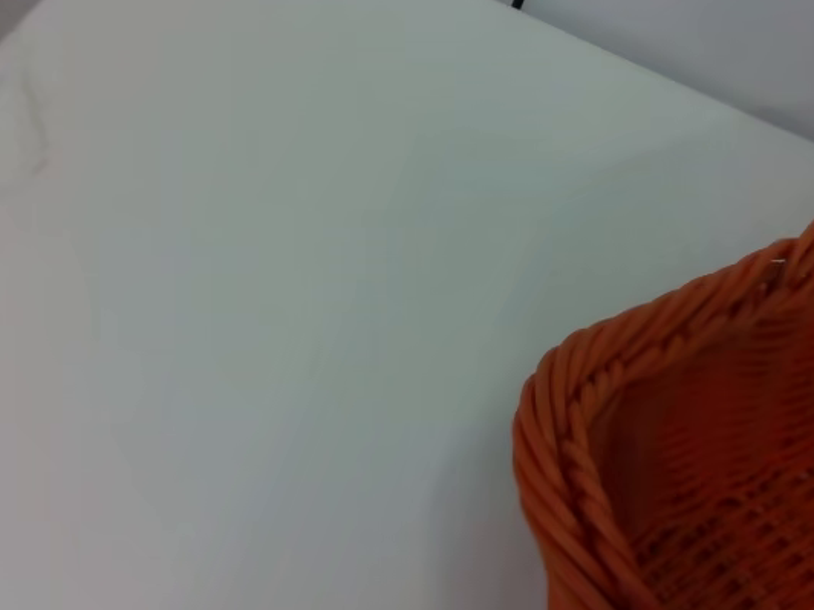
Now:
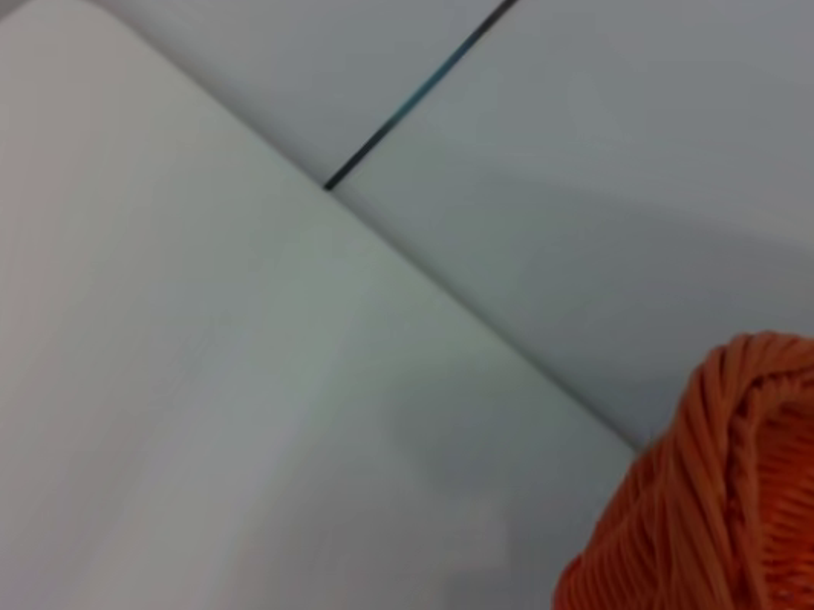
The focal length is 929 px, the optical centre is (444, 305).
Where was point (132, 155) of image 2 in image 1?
[315, 7]
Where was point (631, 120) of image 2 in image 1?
out of view
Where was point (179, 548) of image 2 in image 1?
[442, 399]
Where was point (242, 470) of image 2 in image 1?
[498, 310]
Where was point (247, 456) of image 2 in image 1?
[501, 295]
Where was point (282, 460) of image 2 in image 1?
[544, 294]
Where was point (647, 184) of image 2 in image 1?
out of view
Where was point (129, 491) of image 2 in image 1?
[374, 346]
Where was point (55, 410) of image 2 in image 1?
[280, 274]
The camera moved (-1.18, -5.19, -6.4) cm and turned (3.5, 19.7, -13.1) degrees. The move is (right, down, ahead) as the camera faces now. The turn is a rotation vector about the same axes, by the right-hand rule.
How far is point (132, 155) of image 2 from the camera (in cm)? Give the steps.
In image 1: (315, 7)
Lens distortion: small
Without the rotation = (315, 7) rotated by (-3.5, -19.7, 13.1) degrees = (43, -20)
Disparity in y = -20 − 155 = -175 px
Pixels from centre = -20 − 305 = -325 px
Depth = (focal length × move down − pixels from centre × move ahead) ÷ disparity = (929 × (-5.19) − (-325) × (-6.4)) ÷ (-175) = (-4821.51 − 2080) ÷ (-175) = -6901.51 ÷ (-175) = 39.4 cm
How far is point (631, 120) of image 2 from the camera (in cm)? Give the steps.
In image 1: out of view, so can't triangulate
Depth ≈ 38.7 cm
